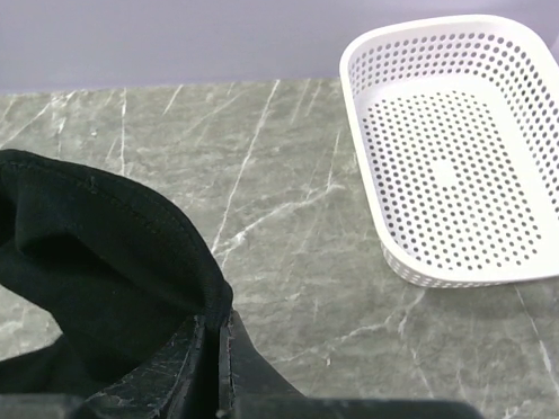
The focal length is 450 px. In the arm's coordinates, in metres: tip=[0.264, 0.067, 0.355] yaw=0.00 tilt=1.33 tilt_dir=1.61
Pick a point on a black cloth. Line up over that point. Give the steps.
Black cloth: pixel (80, 239)
Spot straight below the gripper: (214, 319)
Error right in the image ~ -0.040 m
Error up in the image ~ 0.021 m
Image right, in the arm's axes = (cos(yaw), sin(yaw)) = (cos(0.00), sin(0.00)) = (1.000, 0.000)
Image up, in the arm's axes = (-sin(yaw), cos(yaw)) = (0.000, 1.000)
Move = error right * image right + error up * image up = -0.040 * (1.000, 0.000) + 0.021 * (0.000, 1.000) = (-0.040, 0.021) m
New position = tip + move = (0.264, 0.067) + (-0.040, 0.021) = (0.224, 0.088) m
Length of the move = sqrt((-0.040)**2 + 0.021**2) = 0.045 m
Already lined up (within 0.02 m)? 0.045 >= 0.02, so no
